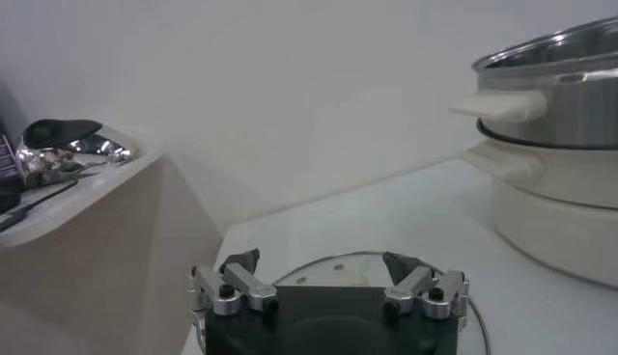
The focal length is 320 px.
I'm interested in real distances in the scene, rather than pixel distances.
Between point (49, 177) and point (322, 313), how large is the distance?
62.6 centimetres

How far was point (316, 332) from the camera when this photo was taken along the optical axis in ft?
0.429

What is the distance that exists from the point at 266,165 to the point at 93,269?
46.0cm

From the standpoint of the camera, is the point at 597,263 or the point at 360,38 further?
the point at 360,38

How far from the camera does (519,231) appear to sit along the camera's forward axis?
35.7 centimetres

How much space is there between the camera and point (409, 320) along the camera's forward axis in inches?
5.51

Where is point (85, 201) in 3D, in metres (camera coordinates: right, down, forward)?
(-0.291, 0.029, 0.407)

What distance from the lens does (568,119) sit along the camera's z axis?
0.845 feet

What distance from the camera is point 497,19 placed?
1.937ft

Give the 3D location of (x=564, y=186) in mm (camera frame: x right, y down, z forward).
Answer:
(232, 7, 287)

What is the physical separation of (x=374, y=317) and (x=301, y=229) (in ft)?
1.466

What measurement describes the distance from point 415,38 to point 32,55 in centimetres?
70.3

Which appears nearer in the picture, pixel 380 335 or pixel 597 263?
pixel 380 335

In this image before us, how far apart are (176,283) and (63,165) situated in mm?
340

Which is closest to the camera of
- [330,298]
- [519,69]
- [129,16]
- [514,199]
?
[330,298]

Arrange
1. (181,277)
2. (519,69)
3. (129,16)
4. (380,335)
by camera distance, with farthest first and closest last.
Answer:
(181,277)
(129,16)
(519,69)
(380,335)

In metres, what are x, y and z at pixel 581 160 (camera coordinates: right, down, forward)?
(0.228, -0.015, 0.264)

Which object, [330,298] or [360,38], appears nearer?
[330,298]

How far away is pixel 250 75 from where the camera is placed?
23.65 inches

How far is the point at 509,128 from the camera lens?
314mm

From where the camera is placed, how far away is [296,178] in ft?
2.204

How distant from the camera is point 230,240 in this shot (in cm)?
61.7

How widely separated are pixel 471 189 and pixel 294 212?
0.334 metres
